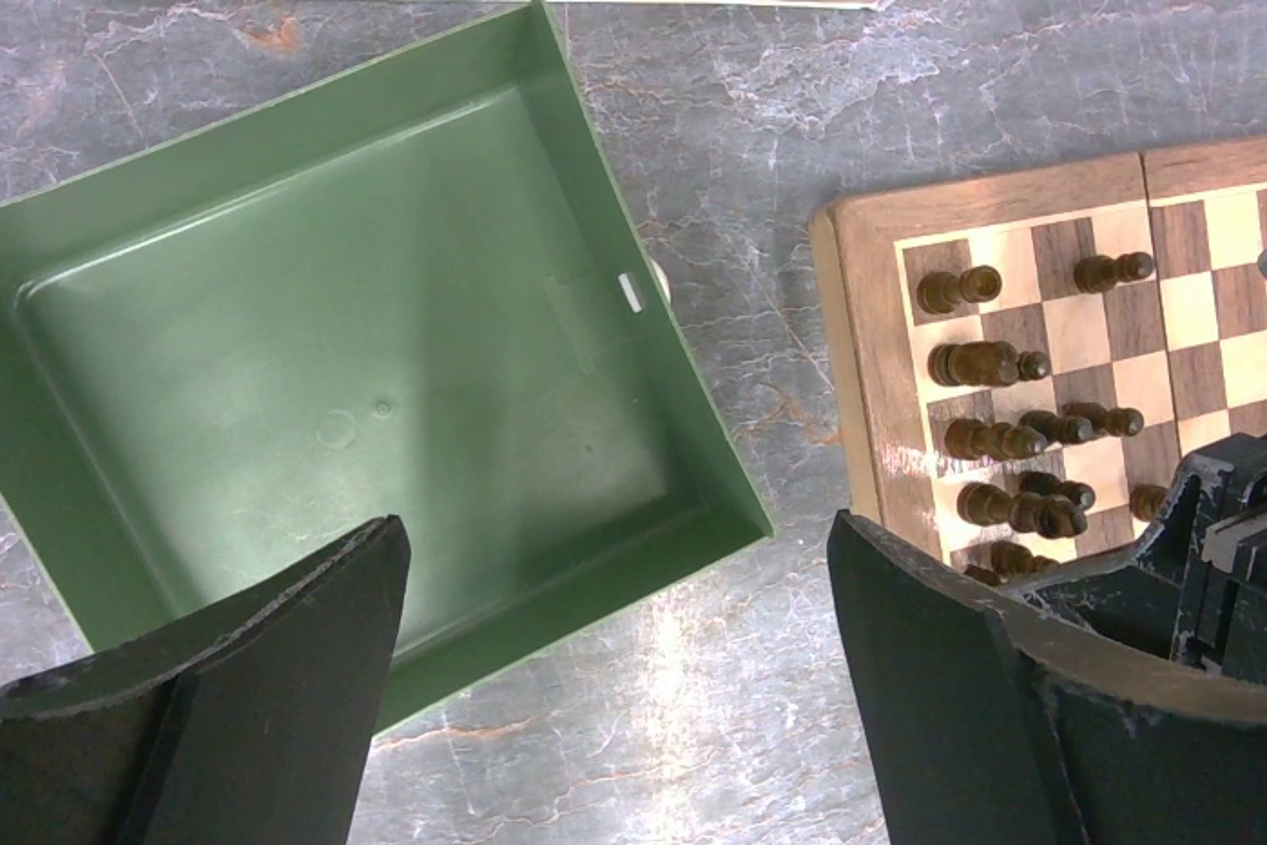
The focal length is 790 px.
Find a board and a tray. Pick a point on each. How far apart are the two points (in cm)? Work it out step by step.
Board: at (861, 327), depth ≈ 30.2 cm
Tray: at (299, 363), depth ≈ 28.0 cm
Difference in the image plane ≈ 20.9 cm
Depth difference = 30.2 - 28.0 = 2.2 cm
Distance = √(difference in the image plane² + depth difference²) = √(20.9² + 2.2²) = 21.0 cm
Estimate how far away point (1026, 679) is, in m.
0.077
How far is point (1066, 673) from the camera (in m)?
0.075
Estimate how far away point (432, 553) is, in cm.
29.3
